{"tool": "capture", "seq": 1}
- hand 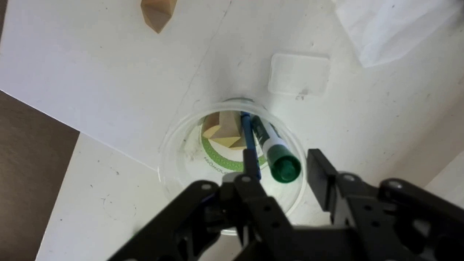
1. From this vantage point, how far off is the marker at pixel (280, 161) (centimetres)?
16.9
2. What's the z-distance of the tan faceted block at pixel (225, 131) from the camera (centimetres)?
25.1
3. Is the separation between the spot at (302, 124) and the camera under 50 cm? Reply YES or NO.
YES.
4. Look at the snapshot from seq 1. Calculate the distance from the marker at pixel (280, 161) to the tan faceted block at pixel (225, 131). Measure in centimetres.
9.1
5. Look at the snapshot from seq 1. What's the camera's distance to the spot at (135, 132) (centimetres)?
29.1
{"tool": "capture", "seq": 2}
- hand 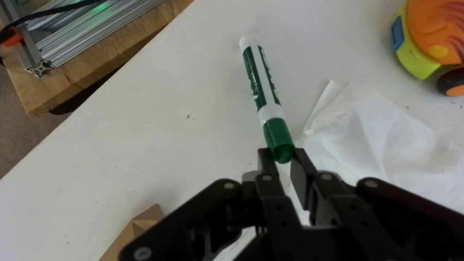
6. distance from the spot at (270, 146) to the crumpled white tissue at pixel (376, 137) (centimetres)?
9.1
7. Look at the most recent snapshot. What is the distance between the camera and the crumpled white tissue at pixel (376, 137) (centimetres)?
20.3
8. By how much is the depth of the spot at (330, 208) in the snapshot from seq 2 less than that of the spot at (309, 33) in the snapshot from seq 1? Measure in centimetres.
14.0
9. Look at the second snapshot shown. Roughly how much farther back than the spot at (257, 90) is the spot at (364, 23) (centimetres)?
3.5
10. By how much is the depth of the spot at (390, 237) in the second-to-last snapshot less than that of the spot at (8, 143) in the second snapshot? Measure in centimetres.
121.7
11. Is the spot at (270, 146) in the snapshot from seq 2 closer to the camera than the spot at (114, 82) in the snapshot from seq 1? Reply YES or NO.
YES.
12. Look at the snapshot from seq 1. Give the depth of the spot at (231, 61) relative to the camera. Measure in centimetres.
25.5
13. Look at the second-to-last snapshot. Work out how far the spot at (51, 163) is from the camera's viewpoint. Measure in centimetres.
152.3
